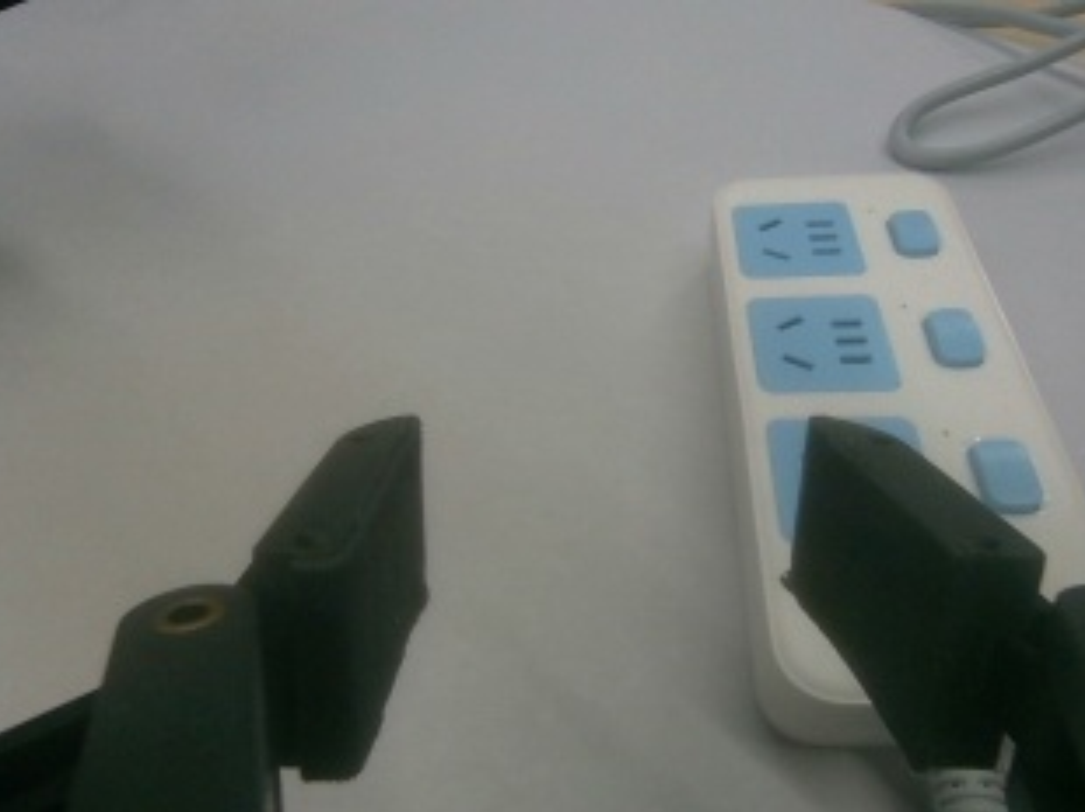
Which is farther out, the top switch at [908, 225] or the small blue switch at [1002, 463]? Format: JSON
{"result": "top switch"}
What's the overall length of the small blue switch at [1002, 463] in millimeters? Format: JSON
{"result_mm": 18}
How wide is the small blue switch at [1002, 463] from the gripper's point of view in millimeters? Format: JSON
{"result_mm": 12}
